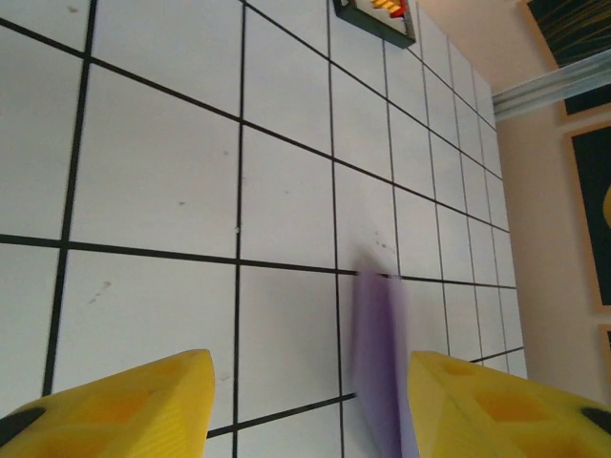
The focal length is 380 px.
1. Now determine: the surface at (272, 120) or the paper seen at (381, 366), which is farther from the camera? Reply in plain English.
Of the surface at (272, 120) and the paper seen at (381, 366), the one farther from the camera is the paper seen at (381, 366).
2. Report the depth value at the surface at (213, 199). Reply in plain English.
From the viewpoint of this photo, the surface at (213, 199) is 24.0 centimetres away.
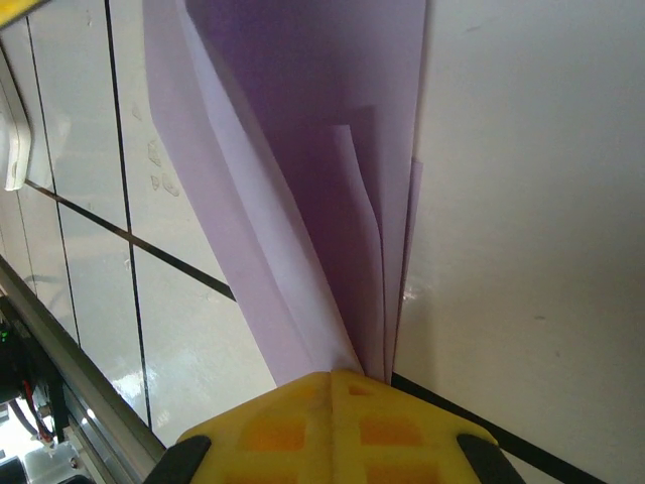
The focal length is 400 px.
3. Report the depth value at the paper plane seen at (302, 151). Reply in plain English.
From the viewpoint of this photo, the paper plane seen at (302, 151) is 8.7 centimetres away.
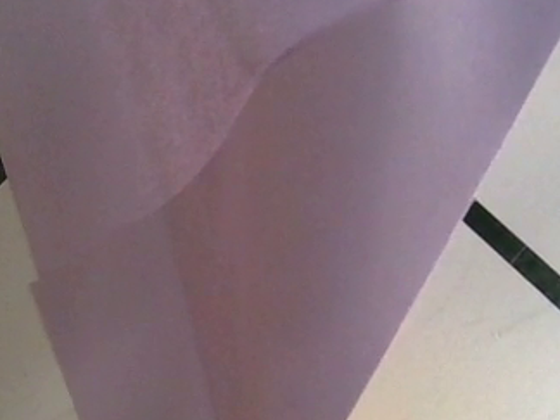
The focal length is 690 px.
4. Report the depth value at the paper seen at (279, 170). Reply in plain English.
From the viewpoint of this photo, the paper seen at (279, 170) is 11.0 centimetres away.
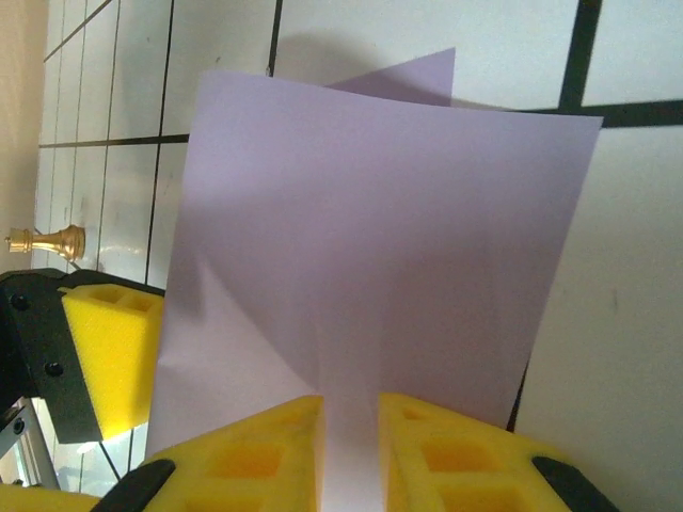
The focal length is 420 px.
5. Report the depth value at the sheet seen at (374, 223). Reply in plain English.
From the viewpoint of this photo, the sheet seen at (374, 223) is 10.4 centimetres away.
